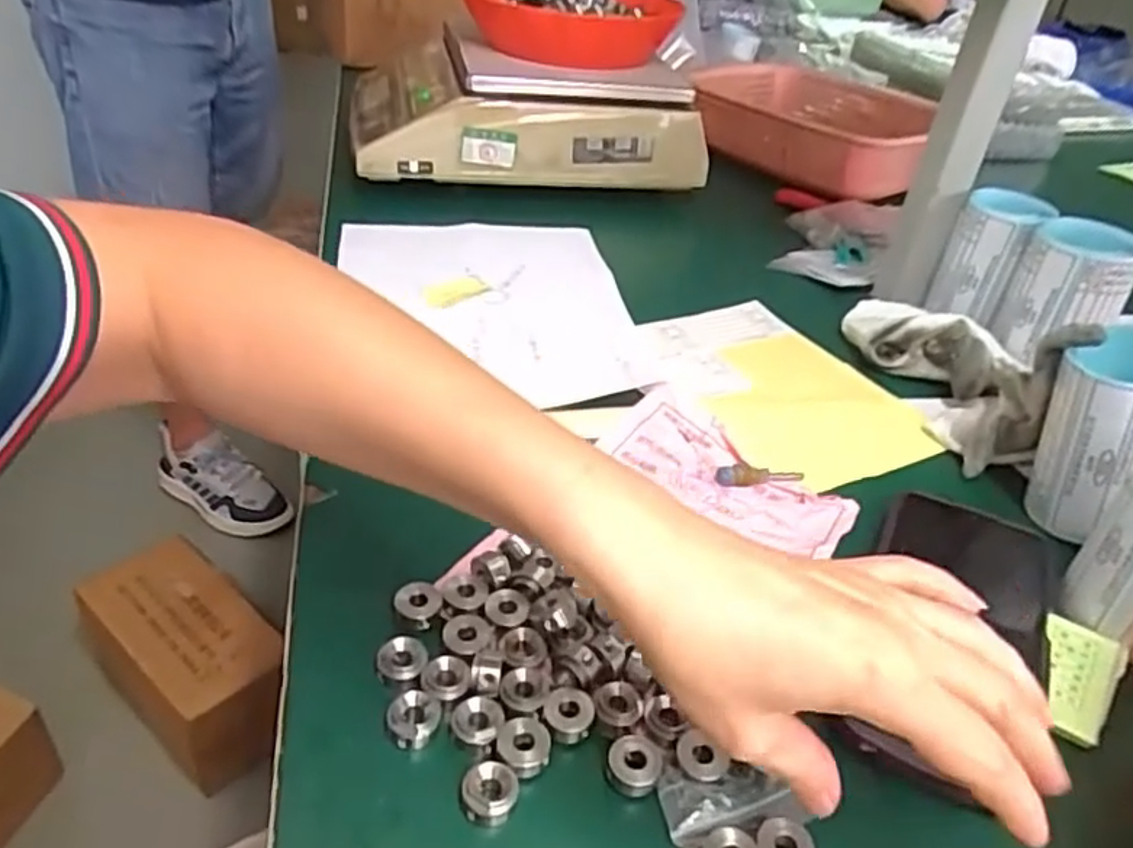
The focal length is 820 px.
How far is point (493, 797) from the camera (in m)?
0.28
